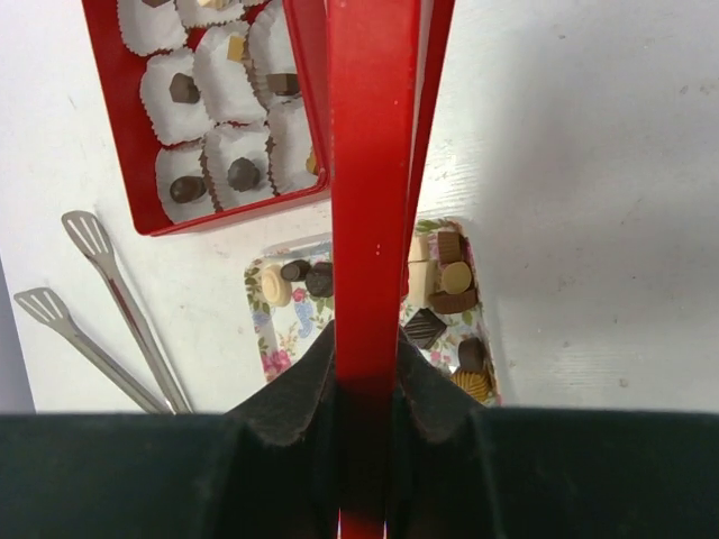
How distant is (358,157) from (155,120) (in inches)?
17.84

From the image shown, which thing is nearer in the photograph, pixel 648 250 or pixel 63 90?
pixel 648 250

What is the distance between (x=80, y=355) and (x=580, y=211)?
1.888ft

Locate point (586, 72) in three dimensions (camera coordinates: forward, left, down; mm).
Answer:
(326, -156, -135)

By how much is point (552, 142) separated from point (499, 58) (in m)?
0.072

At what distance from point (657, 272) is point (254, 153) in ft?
1.087

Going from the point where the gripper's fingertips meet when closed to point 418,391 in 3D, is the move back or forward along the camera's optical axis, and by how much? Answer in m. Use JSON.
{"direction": "back", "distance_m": 0.060}

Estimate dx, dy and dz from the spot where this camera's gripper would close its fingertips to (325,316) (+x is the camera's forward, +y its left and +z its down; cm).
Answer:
(28.7, 3.1, 2.4)

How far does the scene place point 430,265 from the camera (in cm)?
37.3

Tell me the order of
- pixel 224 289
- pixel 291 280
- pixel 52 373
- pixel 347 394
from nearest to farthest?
pixel 347 394 < pixel 291 280 < pixel 224 289 < pixel 52 373

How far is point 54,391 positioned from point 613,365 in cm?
64.4

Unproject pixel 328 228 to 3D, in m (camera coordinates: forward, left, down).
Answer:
(0.428, 0.027, -0.036)

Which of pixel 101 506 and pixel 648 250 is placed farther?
pixel 648 250

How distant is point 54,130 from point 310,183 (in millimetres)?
347

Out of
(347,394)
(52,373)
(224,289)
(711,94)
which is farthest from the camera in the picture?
(52,373)

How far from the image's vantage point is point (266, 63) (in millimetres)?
410

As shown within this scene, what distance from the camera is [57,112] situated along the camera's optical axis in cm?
55.4

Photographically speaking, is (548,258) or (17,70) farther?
(17,70)

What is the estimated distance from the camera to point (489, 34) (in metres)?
0.350

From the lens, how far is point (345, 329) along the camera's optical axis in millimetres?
87

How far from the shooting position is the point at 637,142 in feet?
1.049

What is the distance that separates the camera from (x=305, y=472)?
6.1cm

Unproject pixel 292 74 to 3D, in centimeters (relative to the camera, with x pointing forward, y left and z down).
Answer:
(40.1, 5.5, -16.0)

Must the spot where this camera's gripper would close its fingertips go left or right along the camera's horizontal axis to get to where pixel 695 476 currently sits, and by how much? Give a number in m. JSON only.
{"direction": "right", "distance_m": 0.020}

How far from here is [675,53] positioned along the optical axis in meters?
0.304

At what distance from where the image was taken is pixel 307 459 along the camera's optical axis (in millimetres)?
63

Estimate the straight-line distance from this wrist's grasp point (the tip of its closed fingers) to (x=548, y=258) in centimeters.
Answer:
24.8
